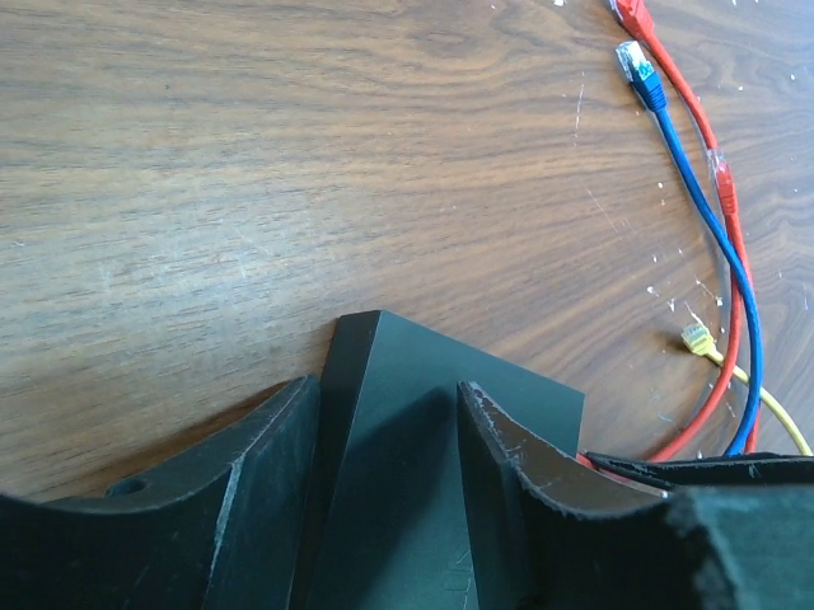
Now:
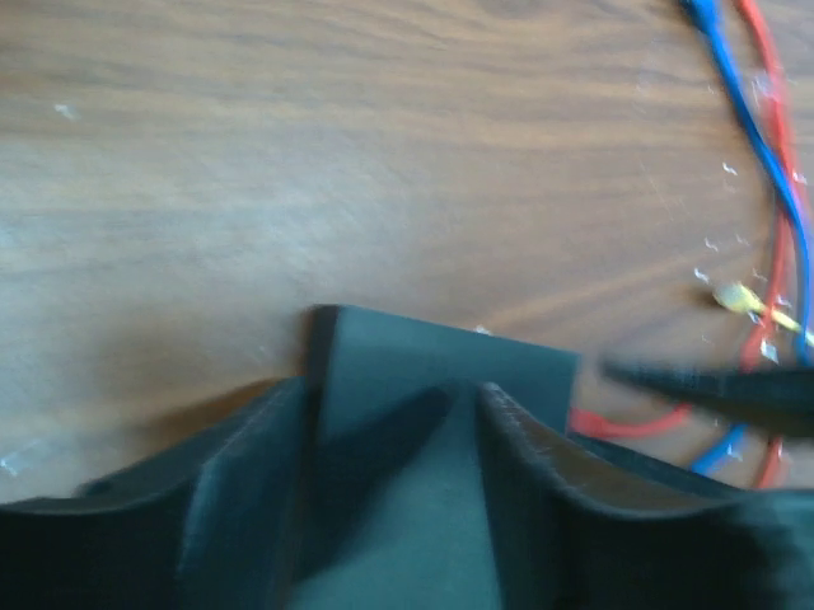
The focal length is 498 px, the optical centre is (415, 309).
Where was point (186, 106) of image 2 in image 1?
[120, 180]
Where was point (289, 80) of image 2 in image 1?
[232, 141]
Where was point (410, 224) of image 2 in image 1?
[376, 278]
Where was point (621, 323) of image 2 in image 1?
[588, 347]
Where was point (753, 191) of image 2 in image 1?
[684, 202]
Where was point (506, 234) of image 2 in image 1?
[472, 275]
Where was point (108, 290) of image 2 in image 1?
[47, 403]
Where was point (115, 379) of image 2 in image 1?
hidden
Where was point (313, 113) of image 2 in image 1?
[262, 174]
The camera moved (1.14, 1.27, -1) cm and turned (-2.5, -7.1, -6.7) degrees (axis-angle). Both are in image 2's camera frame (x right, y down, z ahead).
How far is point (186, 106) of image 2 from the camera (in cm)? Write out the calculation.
Same point in image 1: (120, 180)
Lens distortion: small
Without the rotation = (120, 180) rotated by (2.5, 7.1, 6.7) degrees = (212, 136)
Disparity in y = 136 - 106 = 30 px
Pixels from centre = 136 - 309 = -173 px
Depth = (focal length · move down - pixels from centre · move ahead) / disparity = (498 · 1.27 - (-173) · (-1)) / 30 = (632.46 - 173) / 30 = 459.46 / 30 = 15.3 cm
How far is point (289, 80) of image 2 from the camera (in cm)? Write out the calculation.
Same point in image 1: (232, 141)
Lens distortion: small
Without the rotation = (232, 141) rotated by (2.5, 7.1, 6.7) degrees = (318, 106)
Disparity in x = 318 - 289 = 29 px
Pixels from centre = 318 - 415 = -97 px
Depth = (focal length · move right - pixels from centre · move ahead) / disparity = (498 · 1.14 - (-97) · (-1)) / 29 = (567.72 - 97) / 29 = 470.72 / 29 = 16.2 cm
